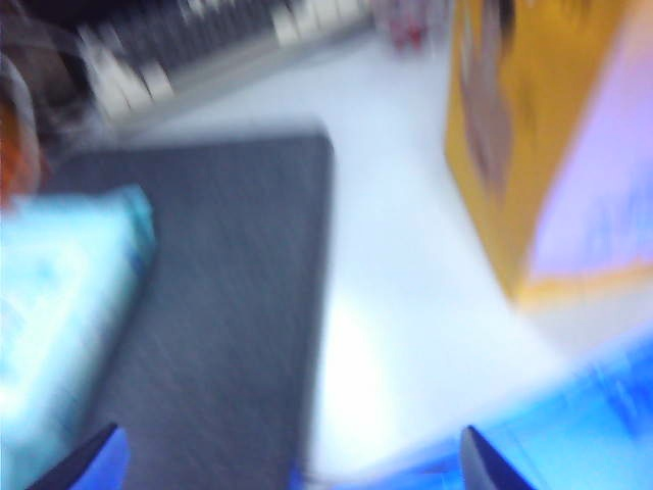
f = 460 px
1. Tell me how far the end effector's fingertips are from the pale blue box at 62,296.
Roughly 25.5 centimetres.
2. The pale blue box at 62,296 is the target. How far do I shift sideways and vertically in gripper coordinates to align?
Left by 16.3 centimetres, then down by 9.0 centimetres.
